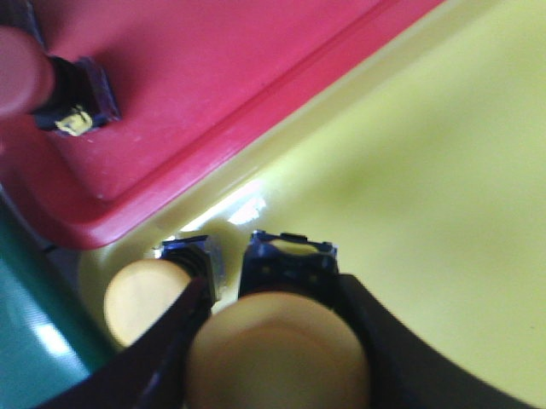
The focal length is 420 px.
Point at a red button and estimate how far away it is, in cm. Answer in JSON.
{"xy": [27, 76], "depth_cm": 17.1}
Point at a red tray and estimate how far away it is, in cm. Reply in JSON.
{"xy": [207, 72], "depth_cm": 24.0}
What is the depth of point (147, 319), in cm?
17.2
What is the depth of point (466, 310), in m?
0.236
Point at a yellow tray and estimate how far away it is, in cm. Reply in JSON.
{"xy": [412, 165], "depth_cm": 23.6}
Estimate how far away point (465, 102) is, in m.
0.232
